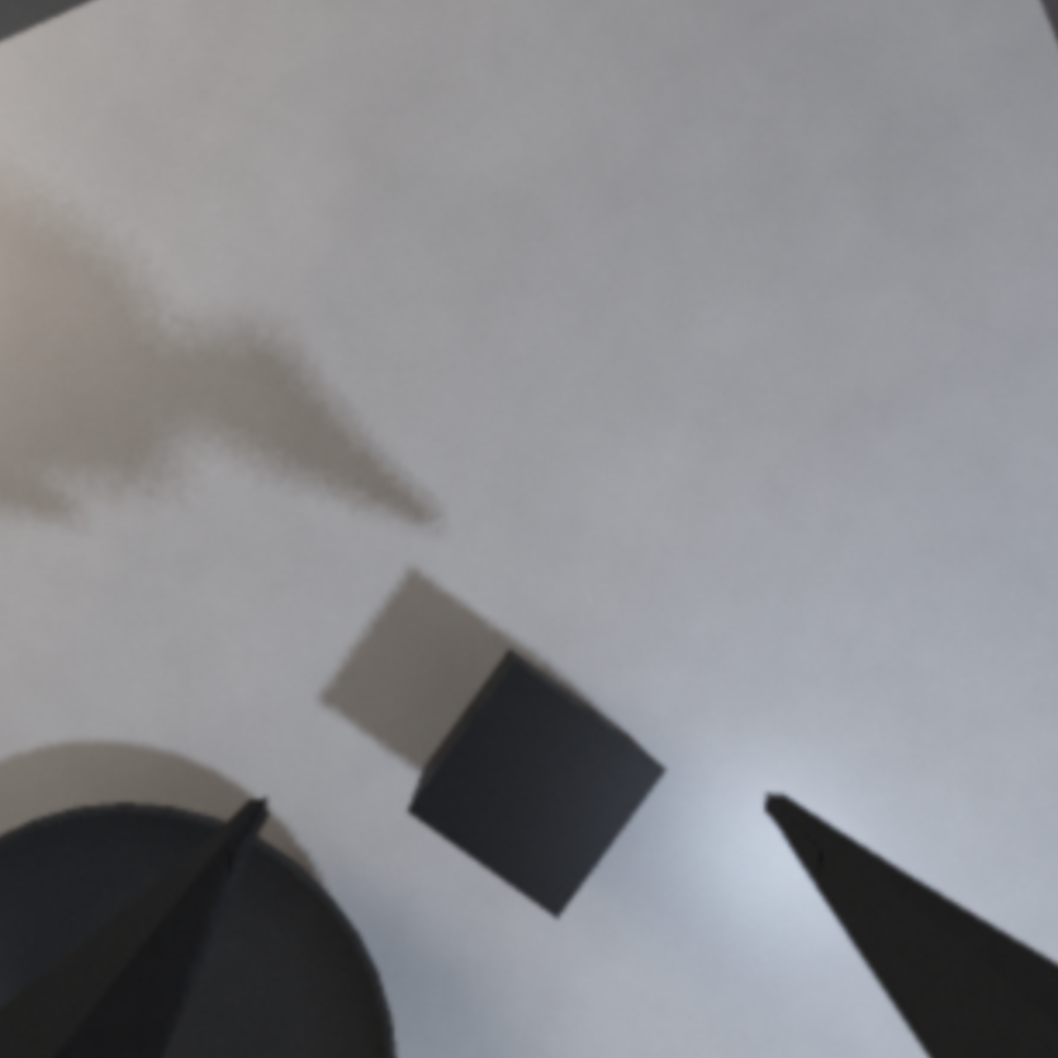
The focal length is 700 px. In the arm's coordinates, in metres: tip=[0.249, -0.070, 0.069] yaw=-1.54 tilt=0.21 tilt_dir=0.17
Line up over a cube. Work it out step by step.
Cube: at (534, 783)
Going straight down, the gripper lands at: (508, 738)
Gap right in the image ~ 0.008 m
Gap up in the image ~ -0.013 m
Image right, in the arm's axes = (cos(yaw), sin(yaw)) = (cos(-1.54), sin(-1.54)) = (0.031, -1.000)
Image up, in the arm's axes = (-sin(yaw), cos(yaw)) = (1.000, 0.031)
Move = gap right * image right + gap up * image up = 0.008 * (0.031, -1.000) + (-0.013) * (1.000, 0.031) = (-0.013, -0.008) m
Goal = tip + move = (0.249, -0.070) + (-0.013, -0.008) = (0.236, -0.078) m
Distance to move = sqrt((-0.013)**2 + (-0.008)**2) = 0.015 m
Lined up before the move (within 0.02 m)? 0.015 < 0.02, so yes
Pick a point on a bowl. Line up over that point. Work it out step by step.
Bowl: at (247, 1028)
Going straight down, the gripper lands at: (508, 738)
Gap right in the image ~ -0.094 m
Gap up in the image ~ -0.117 m
Image right, in the arm's axes = (cos(yaw), sin(yaw)) = (cos(-1.54), sin(-1.54)) = (0.031, -1.000)
Image up, in the arm's axes = (-sin(yaw), cos(yaw)) = (1.000, 0.031)
Move = gap right * image right + gap up * image up = -0.094 * (0.031, -1.000) + (-0.117) * (1.000, 0.031) = (-0.120, 0.090) m
Goal = tip + move = (0.249, -0.070) + (-0.120, 0.090) = (0.129, 0.020) m
Distance to move = sqrt((-0.120)**2 + 0.090**2) = 0.150 m
Lined up before the move (within 0.02 m)? 0.150 >= 0.02, so no
